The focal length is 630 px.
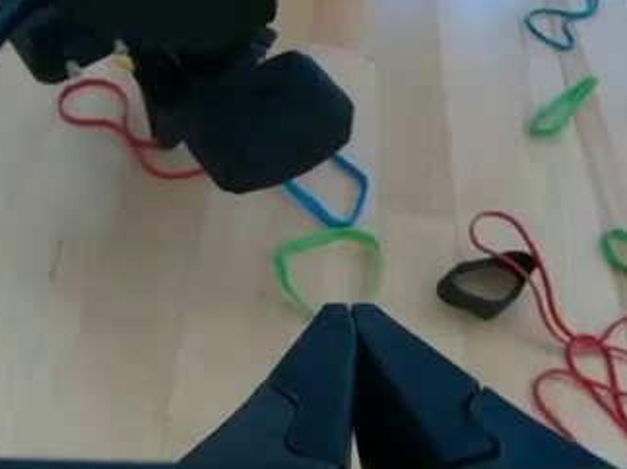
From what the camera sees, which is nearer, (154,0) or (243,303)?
(154,0)

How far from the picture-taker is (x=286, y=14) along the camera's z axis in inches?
17.04

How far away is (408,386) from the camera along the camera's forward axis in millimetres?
75

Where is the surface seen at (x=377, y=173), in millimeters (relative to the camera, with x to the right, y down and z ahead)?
(37, -36, 373)

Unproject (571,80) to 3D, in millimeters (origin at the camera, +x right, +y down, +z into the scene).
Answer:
(186, -112, 466)

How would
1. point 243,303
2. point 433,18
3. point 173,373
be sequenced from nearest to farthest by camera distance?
1. point 173,373
2. point 243,303
3. point 433,18

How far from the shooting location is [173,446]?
26.2 cm

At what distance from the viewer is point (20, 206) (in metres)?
0.30

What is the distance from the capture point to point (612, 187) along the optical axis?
0.41 metres

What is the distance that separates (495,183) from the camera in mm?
392

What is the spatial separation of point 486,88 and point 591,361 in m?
0.20

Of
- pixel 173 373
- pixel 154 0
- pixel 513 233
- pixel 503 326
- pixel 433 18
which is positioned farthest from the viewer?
pixel 433 18

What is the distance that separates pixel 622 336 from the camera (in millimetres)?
350

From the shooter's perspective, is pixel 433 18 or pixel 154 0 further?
pixel 433 18

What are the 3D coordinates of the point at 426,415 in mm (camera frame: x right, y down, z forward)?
(12, 19, 68)

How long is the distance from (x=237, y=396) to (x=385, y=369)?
8.34 inches

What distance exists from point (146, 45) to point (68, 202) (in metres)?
0.16

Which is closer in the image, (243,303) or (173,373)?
(173,373)

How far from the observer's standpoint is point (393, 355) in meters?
0.09

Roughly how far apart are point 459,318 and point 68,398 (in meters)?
0.19

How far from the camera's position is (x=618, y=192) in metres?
0.41

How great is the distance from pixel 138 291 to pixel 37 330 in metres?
0.05

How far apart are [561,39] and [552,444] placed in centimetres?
49.3
